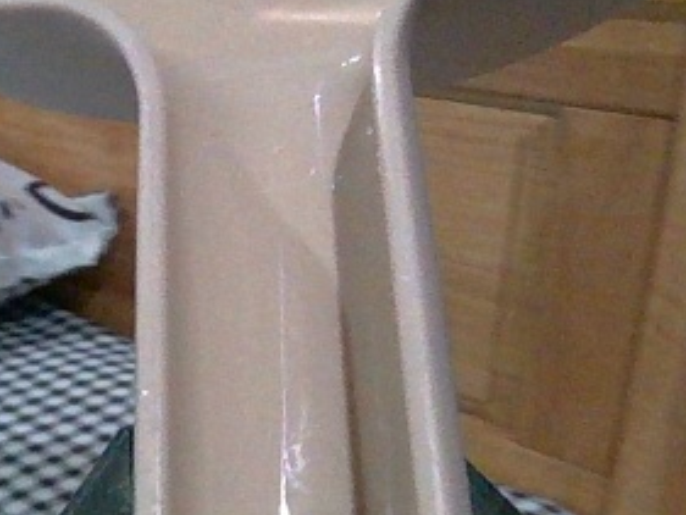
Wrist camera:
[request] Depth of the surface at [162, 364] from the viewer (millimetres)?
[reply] 84
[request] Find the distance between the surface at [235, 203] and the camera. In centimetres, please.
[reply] 10.8
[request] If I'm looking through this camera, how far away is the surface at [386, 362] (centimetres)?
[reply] 8.7
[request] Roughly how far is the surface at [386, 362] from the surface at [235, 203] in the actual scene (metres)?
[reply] 0.030
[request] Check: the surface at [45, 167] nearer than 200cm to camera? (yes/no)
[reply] yes
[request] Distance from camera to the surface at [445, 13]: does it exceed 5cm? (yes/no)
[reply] yes
